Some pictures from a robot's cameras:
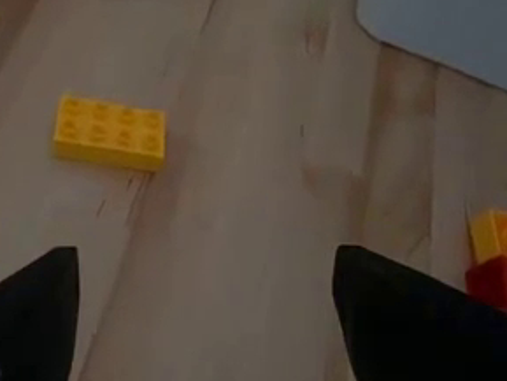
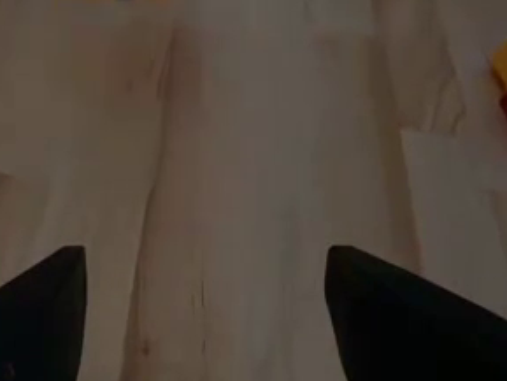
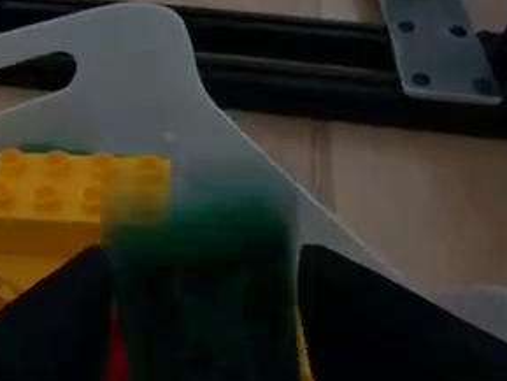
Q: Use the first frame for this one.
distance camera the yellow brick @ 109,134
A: 12.5 inches
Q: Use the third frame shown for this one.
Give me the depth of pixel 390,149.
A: 11.4 inches
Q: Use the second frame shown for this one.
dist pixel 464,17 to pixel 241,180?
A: 9.3 inches
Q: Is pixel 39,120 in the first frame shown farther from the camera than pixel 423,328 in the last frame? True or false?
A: true
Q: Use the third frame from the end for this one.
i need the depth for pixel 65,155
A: 12.5 inches
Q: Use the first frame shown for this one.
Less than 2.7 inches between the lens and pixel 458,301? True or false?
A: false
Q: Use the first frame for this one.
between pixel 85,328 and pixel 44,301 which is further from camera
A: pixel 85,328
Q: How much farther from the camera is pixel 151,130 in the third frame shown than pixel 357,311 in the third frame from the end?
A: 4.9 inches
